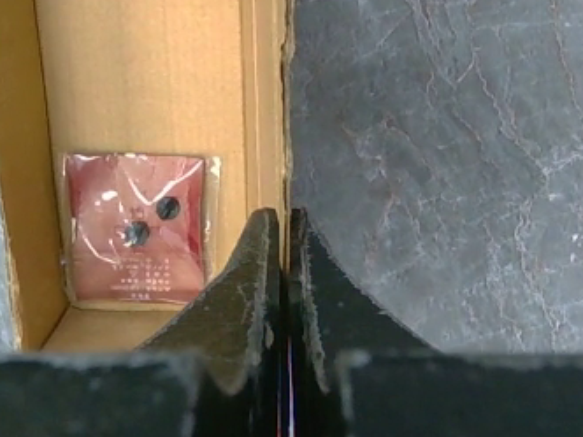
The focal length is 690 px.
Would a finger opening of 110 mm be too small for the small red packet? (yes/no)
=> no
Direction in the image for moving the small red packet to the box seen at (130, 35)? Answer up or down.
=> up
